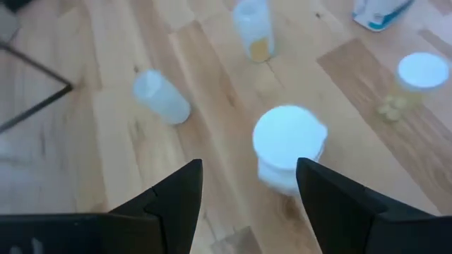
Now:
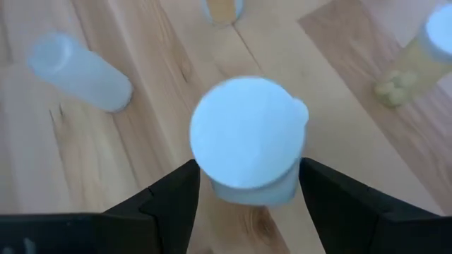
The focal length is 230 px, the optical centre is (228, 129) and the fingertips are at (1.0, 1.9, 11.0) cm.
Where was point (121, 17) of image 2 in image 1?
[182, 57]
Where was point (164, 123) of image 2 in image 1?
[215, 134]
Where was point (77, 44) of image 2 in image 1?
[163, 77]
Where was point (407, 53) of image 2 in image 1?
[393, 85]
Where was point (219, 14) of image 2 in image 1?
[257, 54]
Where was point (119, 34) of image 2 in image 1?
[181, 69]
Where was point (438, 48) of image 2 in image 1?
[408, 82]
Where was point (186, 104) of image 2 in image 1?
[232, 121]
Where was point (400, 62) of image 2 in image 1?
[392, 90]
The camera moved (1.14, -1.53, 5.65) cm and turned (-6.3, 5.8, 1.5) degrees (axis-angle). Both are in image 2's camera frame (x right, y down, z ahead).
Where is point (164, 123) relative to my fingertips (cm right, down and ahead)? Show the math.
In image 1: (215, 134)
Lens distortion: small
Corrected for the turn = (215, 134) rotated by (6.3, -5.8, -1.5) degrees = (191, 109)
Disparity in x = 191 - 164 = 27 px
Pixels from centre = 191 - 228 = -37 px
Depth = (focal length * move right - pixels from centre * move ahead) / disparity = (230 * 1.14 - (-37) * 5.65) / 27 = (262.2 - (-209.05)) / 27 = 471.25 / 27 = 17.5 cm
Right of the camera = (x - centre x) * depth / focal length = (164 - 228) * 17.5 / 230 = -4.9 cm
Down from the camera = (y - centre y) * depth / focal length = (123 - 129) * 17.5 / 230 = -0.5 cm
From the fingertips = (right, down, depth) - fingertips = (-4.9, -0.5, 17.5) - (1.0, 1.9, 11.0) = (-5.9, -2.4, 6.5) cm
Would the fingertips close on that exact spot? no
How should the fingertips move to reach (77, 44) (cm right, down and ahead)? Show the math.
In image 1: (163, 77)
Lens distortion: small
Corrected for the turn = (163, 77) rotated by (6.3, -5.8, -1.5) degrees = (133, 49)
Disparity in x = 133 - 77 = 56 px
Pixels from centre = 133 - 228 = -95 px
Depth = (focal length * move right - pixels from centre * move ahead) / disparity = (230 * 1.14 - (-95) * 5.65) / 56 = (262.2 - (-536.75)) / 56 = 798.95 / 56 = 14.3 cm
Right of the camera ~ -9.5 cm
Down from the camera ~ -5.4 cm
From the fingertips = (right, down, depth) - fingertips = (-9.5, -5.4, 14.3) - (1.0, 1.9, 11.0) = (-10.5, -7.3, 3.3) cm
Would the fingertips close on that exact spot? no
